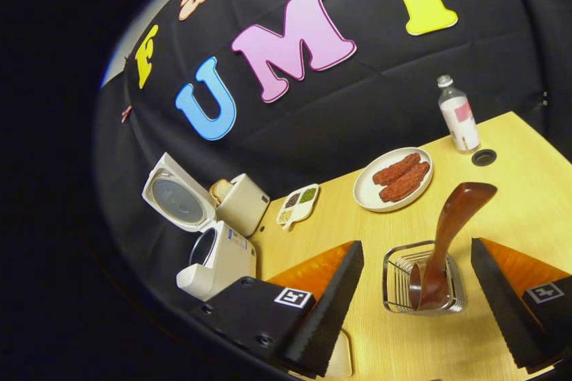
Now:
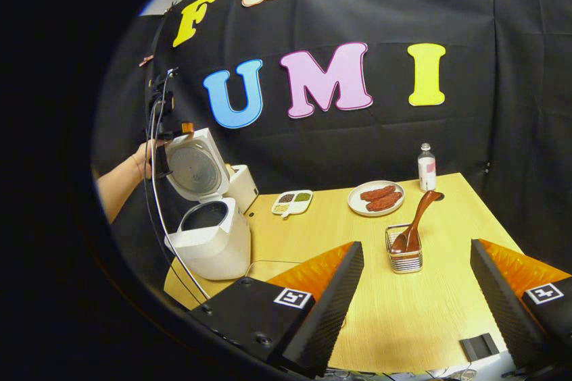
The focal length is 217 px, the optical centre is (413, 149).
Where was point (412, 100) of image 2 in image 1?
[411, 30]
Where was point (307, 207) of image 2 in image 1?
[312, 209]
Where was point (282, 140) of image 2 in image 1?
[272, 131]
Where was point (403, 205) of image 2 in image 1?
[433, 183]
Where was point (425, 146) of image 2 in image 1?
[444, 81]
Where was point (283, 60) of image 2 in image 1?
[234, 45]
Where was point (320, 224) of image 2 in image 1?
[324, 233]
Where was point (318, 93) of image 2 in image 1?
[285, 62]
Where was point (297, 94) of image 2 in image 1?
[262, 74]
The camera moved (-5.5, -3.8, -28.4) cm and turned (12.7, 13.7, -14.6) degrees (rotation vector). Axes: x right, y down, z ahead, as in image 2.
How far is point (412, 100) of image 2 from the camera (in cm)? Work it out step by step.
In image 1: (411, 30)
Lens distortion: too large to triangulate
Depth: about 87.3 cm
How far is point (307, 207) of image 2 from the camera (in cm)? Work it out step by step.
In image 1: (312, 209)
Lens distortion: too large to triangulate
Depth: about 67.9 cm
